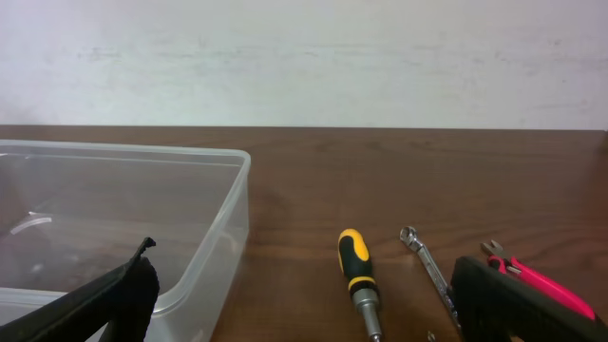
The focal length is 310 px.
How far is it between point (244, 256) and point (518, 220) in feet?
1.074

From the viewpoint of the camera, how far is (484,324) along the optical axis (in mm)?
80

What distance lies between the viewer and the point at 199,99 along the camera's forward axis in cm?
60.2

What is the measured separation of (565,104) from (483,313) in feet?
2.227

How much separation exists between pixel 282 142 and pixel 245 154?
0.272 meters

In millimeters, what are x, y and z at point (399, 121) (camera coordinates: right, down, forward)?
(192, -95, 601)

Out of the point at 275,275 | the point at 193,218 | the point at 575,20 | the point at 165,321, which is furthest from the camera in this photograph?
the point at 575,20

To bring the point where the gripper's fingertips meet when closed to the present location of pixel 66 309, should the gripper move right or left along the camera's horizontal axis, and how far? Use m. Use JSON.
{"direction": "left", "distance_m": 0.048}

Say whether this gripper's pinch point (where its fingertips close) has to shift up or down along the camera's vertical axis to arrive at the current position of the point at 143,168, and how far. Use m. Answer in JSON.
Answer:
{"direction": "up", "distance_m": 0.036}

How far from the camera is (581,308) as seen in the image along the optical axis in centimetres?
26.0

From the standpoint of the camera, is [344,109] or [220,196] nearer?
[220,196]

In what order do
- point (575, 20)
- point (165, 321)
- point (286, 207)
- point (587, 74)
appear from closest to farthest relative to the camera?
1. point (165, 321)
2. point (286, 207)
3. point (575, 20)
4. point (587, 74)

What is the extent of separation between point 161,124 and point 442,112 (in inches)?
22.07

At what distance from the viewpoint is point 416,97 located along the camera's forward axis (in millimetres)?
576

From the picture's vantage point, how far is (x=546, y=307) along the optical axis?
0.211ft

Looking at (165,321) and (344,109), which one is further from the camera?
(344,109)

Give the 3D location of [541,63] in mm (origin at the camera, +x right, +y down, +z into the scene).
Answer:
(419, -186, 533)

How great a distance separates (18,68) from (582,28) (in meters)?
1.015

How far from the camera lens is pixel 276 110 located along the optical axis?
0.605 metres

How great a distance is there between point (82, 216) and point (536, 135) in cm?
74.6

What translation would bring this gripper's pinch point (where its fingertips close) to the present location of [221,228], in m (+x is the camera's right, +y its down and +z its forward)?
(-0.057, 0.007, 0.126)

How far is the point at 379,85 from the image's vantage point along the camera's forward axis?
1.865 ft

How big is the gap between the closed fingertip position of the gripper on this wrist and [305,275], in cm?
21.9

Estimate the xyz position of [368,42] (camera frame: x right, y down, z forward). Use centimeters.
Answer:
(11.6, -22.1, 53.2)

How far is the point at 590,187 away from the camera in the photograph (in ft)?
1.405

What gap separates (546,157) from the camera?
0.503 metres
